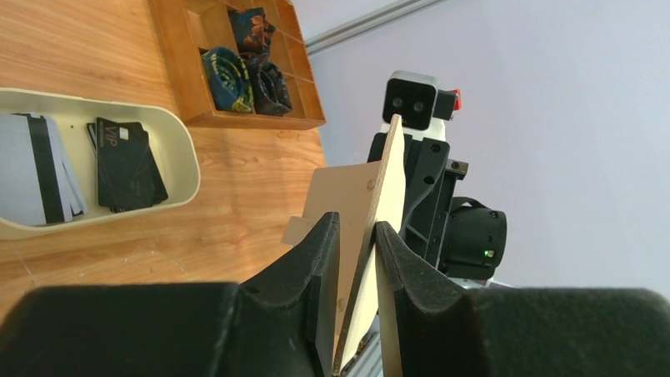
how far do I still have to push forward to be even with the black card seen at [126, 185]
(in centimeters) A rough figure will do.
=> 13
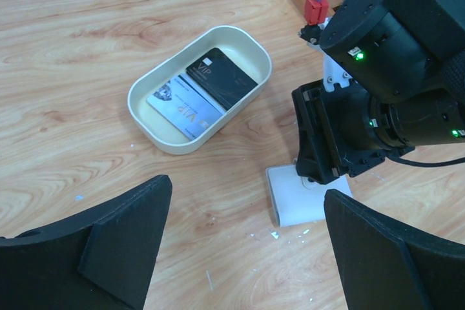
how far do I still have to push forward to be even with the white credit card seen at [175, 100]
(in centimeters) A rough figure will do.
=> 21
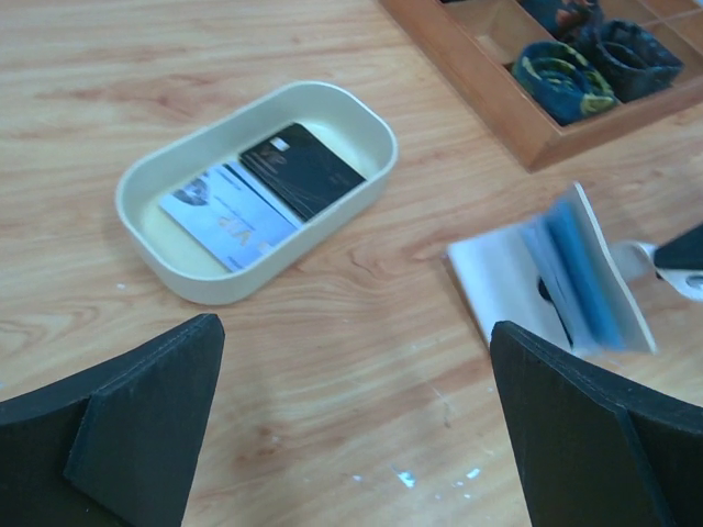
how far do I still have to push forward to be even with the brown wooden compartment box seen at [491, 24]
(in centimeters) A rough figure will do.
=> 42
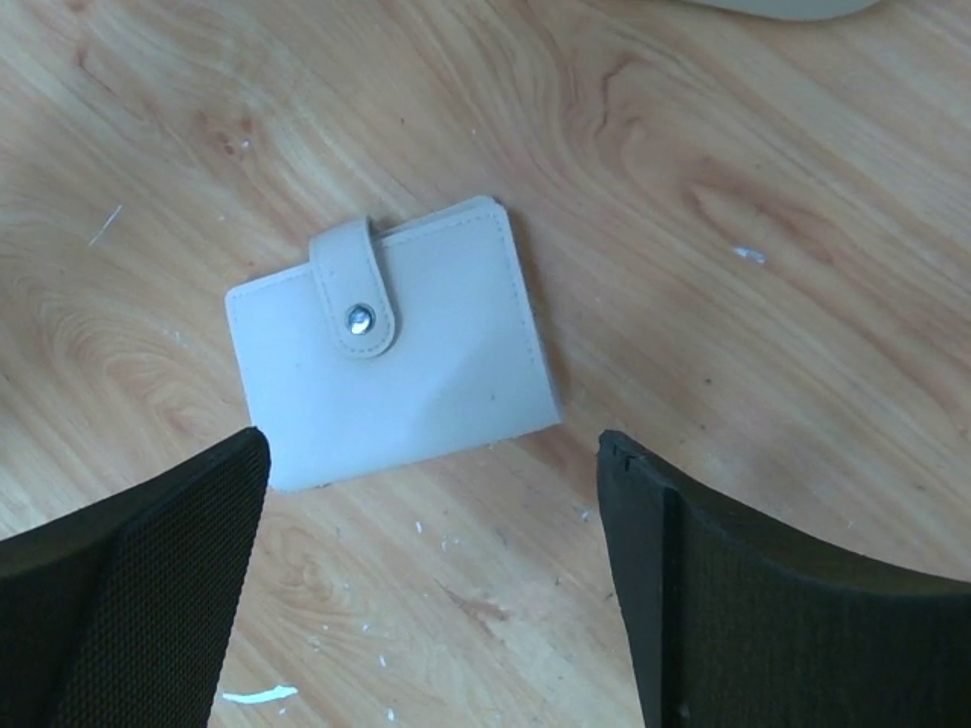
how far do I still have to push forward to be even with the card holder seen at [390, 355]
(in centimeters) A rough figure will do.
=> 6
